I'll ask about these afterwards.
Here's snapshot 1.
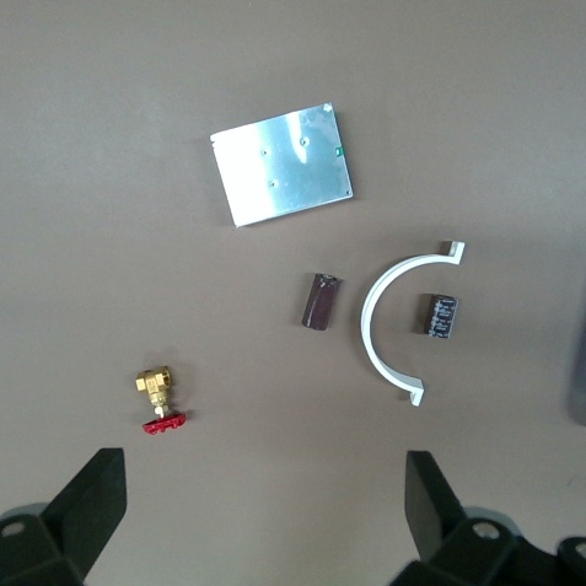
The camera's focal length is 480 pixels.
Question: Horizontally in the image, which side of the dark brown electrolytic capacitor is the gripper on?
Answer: Left.

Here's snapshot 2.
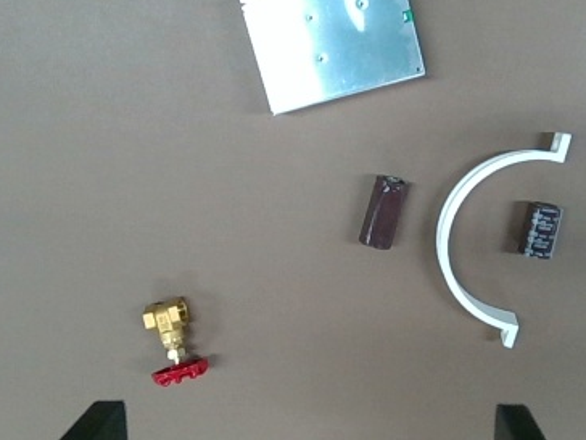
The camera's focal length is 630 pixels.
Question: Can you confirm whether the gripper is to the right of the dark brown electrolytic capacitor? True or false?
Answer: False.

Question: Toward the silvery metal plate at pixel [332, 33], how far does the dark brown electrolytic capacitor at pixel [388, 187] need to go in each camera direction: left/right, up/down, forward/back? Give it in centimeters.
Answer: Left: 4.8 cm; up: 12.3 cm; back: 3.9 cm.

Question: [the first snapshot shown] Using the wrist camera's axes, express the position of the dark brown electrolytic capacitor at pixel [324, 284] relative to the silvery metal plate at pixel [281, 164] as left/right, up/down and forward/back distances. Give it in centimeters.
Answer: Right: 4.7 cm; down: 12.4 cm; forward: 3.9 cm.

